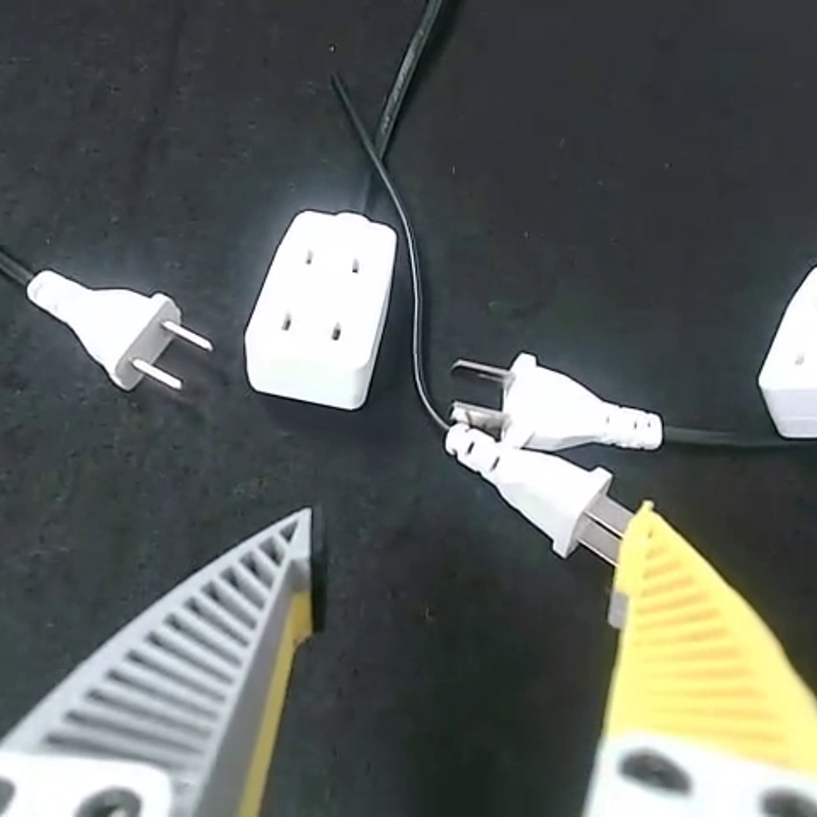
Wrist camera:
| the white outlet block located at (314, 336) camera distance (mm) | 179 |
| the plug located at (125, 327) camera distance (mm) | 189 |
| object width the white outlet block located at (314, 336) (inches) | 1.2 |
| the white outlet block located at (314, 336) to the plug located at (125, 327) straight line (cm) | 4.8 |
